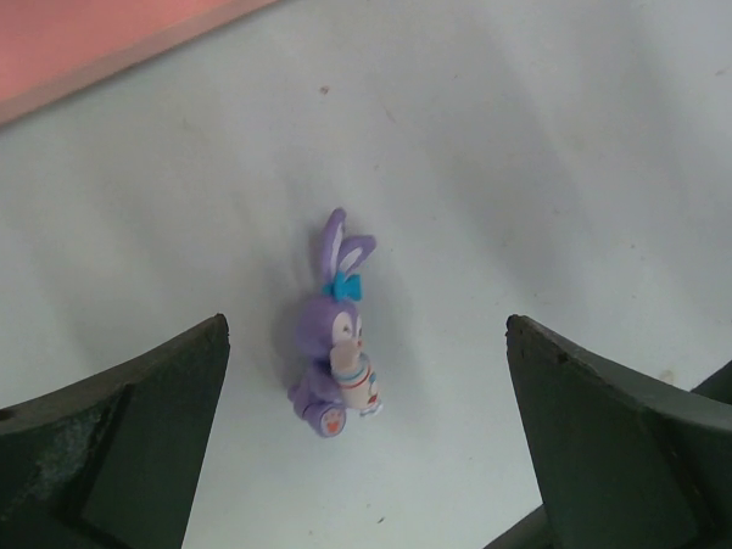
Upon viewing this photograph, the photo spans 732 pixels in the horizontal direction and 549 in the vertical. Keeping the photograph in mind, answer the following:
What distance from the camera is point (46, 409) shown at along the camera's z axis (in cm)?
8.0

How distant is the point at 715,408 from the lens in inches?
3.04

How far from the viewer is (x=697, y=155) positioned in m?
0.298

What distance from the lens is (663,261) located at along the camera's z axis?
11.23 inches

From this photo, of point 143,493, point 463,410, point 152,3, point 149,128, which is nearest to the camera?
point 143,493

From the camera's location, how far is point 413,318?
0.796ft

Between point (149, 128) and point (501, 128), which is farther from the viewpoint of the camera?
point (501, 128)

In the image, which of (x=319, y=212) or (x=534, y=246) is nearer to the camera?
(x=319, y=212)

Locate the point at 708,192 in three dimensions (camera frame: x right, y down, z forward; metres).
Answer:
(0.218, -0.052, 0.298)

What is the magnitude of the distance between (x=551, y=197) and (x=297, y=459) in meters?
0.194

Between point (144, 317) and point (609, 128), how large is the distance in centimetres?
27.6

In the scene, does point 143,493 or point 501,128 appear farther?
point 501,128

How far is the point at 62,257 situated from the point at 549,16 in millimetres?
290

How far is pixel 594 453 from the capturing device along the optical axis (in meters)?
0.091

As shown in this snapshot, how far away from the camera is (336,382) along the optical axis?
0.638 ft

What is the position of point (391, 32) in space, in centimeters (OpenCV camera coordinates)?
(1.4, -12.9, 25.1)

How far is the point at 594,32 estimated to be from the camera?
0.285 meters

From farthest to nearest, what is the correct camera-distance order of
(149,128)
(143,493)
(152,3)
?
1. (149,128)
2. (152,3)
3. (143,493)

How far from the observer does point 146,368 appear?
0.102 metres

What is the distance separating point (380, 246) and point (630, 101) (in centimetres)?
18.6

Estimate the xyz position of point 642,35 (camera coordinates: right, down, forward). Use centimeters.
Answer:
(17.4, -15.0, 29.4)

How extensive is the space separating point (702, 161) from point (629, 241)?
0.265 feet

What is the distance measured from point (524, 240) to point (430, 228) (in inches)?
2.20
